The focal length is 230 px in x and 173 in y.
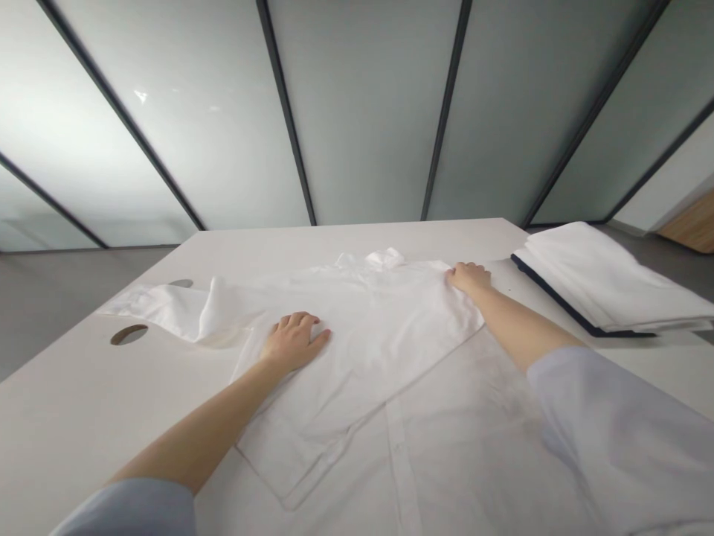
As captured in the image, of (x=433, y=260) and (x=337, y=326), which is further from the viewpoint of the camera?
(x=433, y=260)

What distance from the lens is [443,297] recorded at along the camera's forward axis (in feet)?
1.69

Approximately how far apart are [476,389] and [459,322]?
0.491 ft

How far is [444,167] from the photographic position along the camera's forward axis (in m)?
1.75

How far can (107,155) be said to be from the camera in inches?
63.27

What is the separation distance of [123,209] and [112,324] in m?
2.15

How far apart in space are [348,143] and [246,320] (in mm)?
1902

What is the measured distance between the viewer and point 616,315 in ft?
1.26

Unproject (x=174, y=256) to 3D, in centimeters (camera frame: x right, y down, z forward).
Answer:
(-57.9, -4.7, 74.6)

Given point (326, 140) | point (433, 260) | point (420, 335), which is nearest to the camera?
point (420, 335)

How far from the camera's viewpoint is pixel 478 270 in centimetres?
54.6

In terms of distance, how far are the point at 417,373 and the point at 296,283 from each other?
0.38m

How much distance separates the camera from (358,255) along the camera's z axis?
0.68 m

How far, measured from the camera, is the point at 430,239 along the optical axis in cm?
78.2

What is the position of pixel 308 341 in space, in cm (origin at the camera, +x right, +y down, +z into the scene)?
(-8.4, 17.4, 40.9)

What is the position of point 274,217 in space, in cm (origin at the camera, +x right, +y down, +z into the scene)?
(-69.3, -57.1, 197.8)

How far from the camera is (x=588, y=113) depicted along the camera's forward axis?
1468mm

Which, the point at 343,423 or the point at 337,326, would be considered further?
the point at 337,326

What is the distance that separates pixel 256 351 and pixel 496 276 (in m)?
0.60

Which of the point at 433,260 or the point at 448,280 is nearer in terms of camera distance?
the point at 448,280

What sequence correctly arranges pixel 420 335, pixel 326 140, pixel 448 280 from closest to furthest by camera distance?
pixel 420 335 < pixel 448 280 < pixel 326 140

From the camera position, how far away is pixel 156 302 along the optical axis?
54.1cm

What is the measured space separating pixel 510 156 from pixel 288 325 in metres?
2.14
